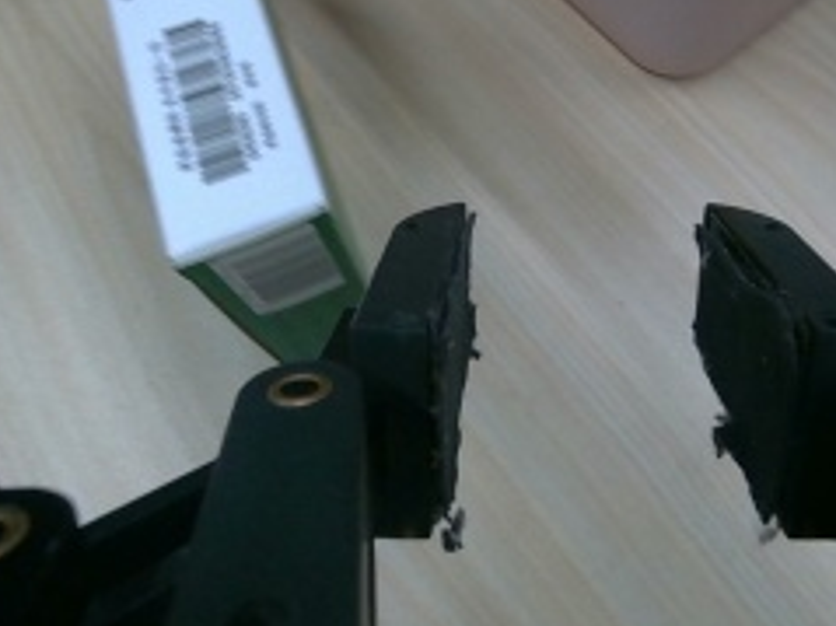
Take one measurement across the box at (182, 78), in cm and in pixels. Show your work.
Actual size ≈ 2.7 cm
Endpoints: (130, 97), (279, 46)
Apparent size = sqrt((279 - 130)^2 + (97 - 46)^2) = 157 px
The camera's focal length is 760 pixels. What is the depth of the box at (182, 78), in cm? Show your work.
Depth = focal length * actual size / apparent size = 760 * 2.7 / 157 = 13.1 cm
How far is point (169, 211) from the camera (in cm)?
12.3
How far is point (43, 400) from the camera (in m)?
0.206
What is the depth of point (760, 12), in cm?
24.2
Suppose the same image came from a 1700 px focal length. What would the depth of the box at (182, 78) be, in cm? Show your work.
Depth = focal length * actual size / apparent size = 1700 * 2.7 / 157 = 29.2 cm
